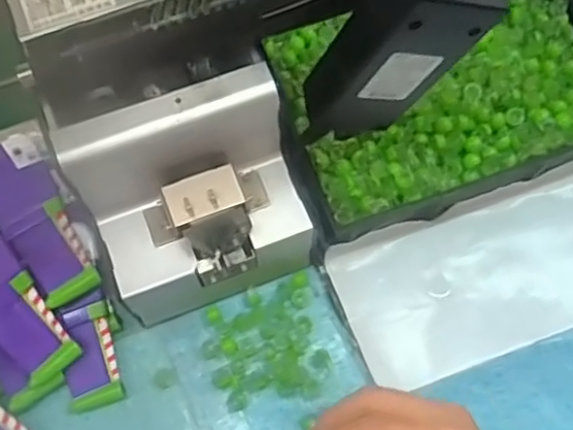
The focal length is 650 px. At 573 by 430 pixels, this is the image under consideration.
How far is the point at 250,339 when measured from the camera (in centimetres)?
44.0

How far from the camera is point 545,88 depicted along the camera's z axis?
46.3 cm

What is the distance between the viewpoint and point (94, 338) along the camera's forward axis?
16.80 inches

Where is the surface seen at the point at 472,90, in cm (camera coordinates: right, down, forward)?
(12.9, -8.6, 45.5)

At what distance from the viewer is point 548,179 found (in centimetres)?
48.5

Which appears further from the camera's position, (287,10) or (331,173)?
(331,173)

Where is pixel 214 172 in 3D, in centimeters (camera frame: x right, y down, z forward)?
(-4.1, -2.4, 37.4)

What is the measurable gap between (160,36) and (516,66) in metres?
0.261

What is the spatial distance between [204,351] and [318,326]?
0.265ft

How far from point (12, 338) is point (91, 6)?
0.686 feet

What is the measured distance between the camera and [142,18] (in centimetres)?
33.0

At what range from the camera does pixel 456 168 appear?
44.9cm

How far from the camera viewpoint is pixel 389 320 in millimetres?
450

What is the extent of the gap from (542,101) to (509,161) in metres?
0.050

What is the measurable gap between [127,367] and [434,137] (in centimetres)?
26.3

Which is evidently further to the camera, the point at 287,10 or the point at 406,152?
the point at 406,152

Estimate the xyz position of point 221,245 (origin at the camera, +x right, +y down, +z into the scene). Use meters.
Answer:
(-0.039, 0.019, 0.386)

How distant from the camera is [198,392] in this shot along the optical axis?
0.428m

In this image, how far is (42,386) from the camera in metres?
0.414

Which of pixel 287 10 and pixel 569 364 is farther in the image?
pixel 569 364
